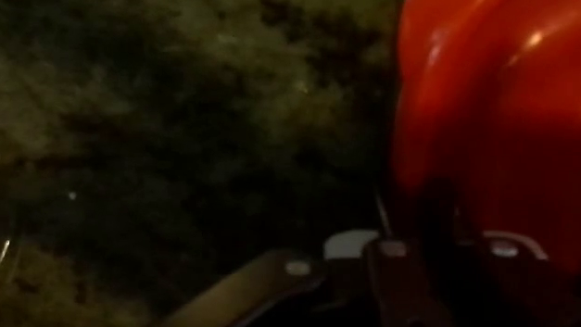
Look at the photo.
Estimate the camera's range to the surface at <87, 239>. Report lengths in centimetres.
About 17.8 cm from the camera.

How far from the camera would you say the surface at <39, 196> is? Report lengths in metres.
The depth is 0.172 m.

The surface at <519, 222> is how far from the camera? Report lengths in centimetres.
I'd estimate 17.0 cm.

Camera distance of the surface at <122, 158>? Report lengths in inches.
6.7 in from the camera.

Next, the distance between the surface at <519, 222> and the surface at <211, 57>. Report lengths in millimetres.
My estimate is 86 mm.

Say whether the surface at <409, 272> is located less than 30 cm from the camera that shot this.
yes

